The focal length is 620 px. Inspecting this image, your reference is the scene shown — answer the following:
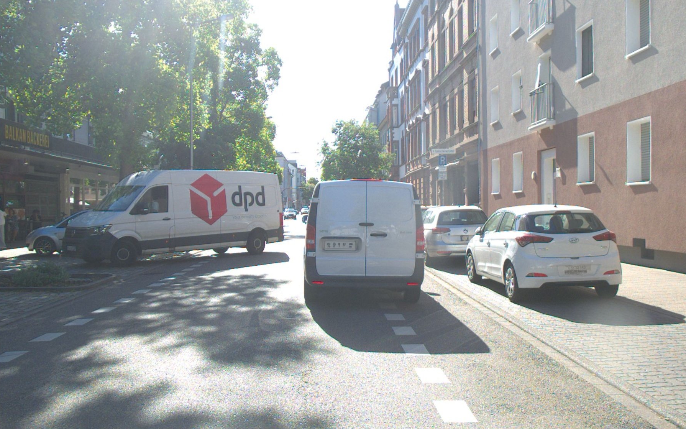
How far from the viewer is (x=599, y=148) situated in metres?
16.1

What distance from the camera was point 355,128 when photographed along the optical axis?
46.6m

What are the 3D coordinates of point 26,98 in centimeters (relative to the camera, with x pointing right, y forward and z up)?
(-1106, 2173, 385)

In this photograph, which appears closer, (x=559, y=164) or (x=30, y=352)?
(x=30, y=352)

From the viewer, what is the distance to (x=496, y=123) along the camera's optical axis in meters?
25.5

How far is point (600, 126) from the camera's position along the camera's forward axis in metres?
16.1

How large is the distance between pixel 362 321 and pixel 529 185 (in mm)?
14876

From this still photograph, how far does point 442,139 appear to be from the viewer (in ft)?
125

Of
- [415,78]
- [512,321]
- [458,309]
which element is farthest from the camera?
[415,78]

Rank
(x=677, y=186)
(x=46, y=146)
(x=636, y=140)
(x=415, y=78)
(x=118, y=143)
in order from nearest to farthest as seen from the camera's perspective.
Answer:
(x=677, y=186), (x=636, y=140), (x=118, y=143), (x=46, y=146), (x=415, y=78)

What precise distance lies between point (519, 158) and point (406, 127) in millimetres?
30991

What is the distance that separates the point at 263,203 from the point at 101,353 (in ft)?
42.9

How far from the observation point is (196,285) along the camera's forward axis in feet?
40.7

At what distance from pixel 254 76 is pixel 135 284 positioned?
39.3m

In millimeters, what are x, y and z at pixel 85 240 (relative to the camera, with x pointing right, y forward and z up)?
(-6700, 16204, -648)

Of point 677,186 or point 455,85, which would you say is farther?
point 455,85

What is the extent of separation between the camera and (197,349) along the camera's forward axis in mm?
6729

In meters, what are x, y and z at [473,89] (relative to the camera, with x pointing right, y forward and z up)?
(6.39, 30.09, 5.80)

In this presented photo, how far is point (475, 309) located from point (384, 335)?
2530 mm

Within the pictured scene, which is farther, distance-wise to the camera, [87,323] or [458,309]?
[458,309]

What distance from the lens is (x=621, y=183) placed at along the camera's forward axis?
15.0m

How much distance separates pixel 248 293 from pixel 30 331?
3.63 m

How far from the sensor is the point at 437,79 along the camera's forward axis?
38.3 meters
